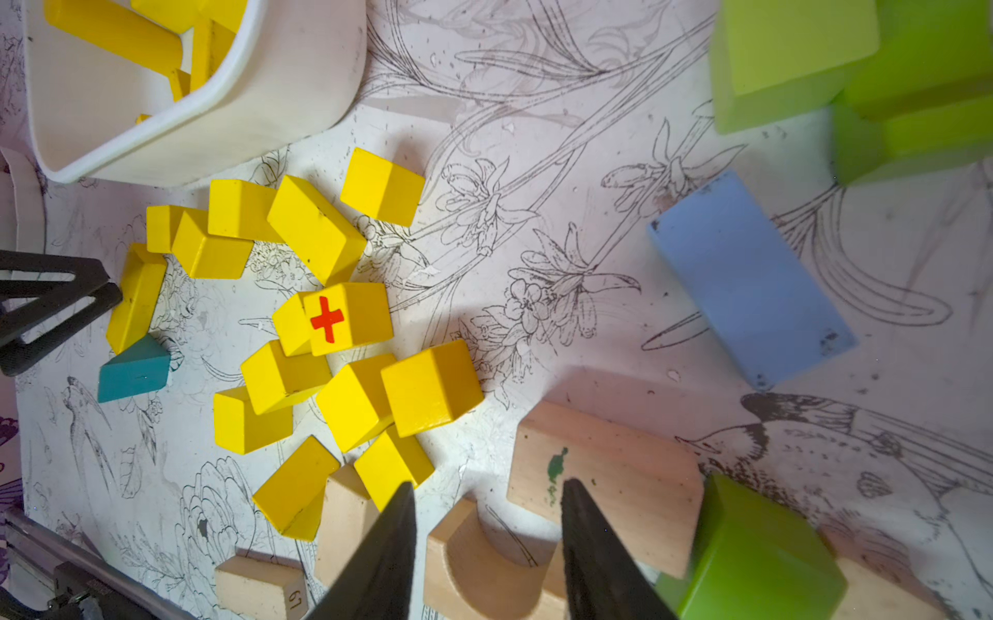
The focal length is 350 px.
To group a napkin with the yellow block at 308,222, which side of the photo, right or left, should it be placed on?
1: left
2: right
1
Trimming the image from the bottom edge upward, which of the yellow cube at 432,384 or the yellow block at 308,222 stays visible longer?
1: the yellow block
2: the yellow cube
1
